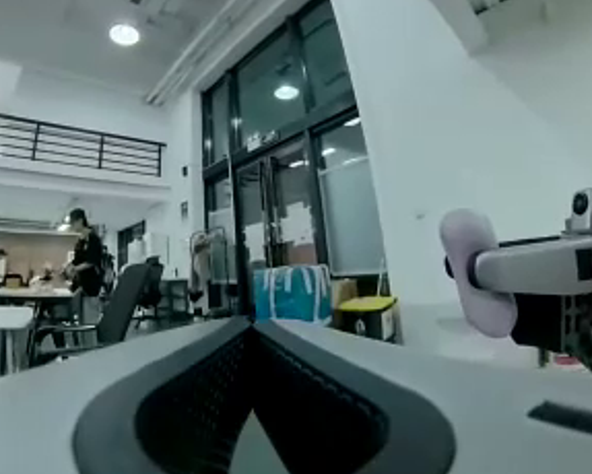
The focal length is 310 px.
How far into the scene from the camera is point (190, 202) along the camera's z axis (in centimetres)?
543.8

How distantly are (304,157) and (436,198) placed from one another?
1915 millimetres

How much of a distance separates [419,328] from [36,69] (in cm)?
735.1

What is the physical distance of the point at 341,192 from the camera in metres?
3.674

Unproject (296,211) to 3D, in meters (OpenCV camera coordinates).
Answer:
(0.003, -0.335, 4.145)

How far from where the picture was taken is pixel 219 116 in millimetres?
5384

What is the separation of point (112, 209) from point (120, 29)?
3.972 m

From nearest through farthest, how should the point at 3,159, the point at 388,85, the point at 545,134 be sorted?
1. the point at 545,134
2. the point at 388,85
3. the point at 3,159

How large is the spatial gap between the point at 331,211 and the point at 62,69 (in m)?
5.895

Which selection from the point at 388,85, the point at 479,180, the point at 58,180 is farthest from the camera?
the point at 58,180

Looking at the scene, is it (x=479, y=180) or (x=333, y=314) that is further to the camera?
(x=333, y=314)

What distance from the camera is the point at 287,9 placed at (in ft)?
12.616

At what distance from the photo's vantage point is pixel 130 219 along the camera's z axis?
7349 millimetres

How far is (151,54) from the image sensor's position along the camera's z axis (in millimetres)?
5451

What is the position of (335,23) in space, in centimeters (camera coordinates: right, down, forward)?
(60.7, -284.3, 361.2)

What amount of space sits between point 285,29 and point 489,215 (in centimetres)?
395.2

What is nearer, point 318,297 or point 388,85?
point 318,297

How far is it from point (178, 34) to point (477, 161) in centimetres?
576.8

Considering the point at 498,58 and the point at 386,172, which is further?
the point at 386,172

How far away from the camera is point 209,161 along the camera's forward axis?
560.9 centimetres

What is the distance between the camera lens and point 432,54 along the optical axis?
2.413 metres

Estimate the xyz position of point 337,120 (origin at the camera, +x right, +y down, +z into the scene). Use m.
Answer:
(0.526, -1.397, 3.627)

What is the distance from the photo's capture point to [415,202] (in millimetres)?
2670
